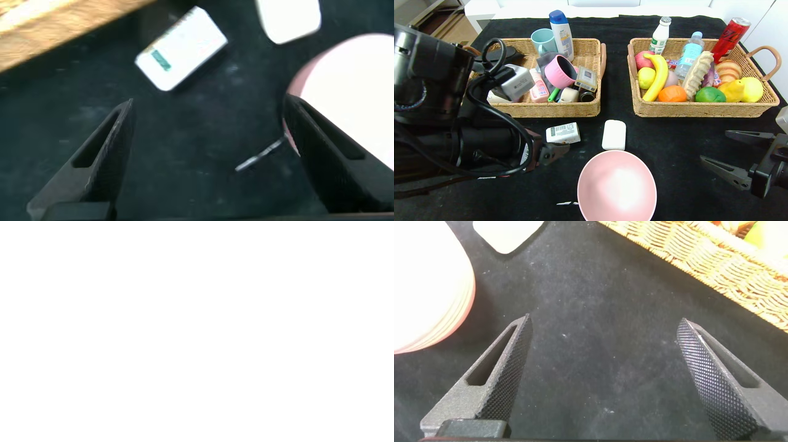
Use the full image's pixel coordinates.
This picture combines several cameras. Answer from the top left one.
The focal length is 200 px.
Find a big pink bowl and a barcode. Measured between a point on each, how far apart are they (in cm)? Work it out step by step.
Big pink bowl: pixel (351, 92), depth ≈ 19.0 cm
Barcode: pixel (161, 60), depth ≈ 18.8 cm
Difference across the image ≈ 18.5 cm
Depth difference = 19.0 - 18.8 = 0.2 cm
Total distance = sqrt(difference across the image^2 + depth difference^2) = sqrt(18.5^2 + 0.2^2) = 18.5 cm
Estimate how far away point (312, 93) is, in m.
0.182
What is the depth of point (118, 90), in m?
0.223
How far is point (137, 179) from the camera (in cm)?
23.5
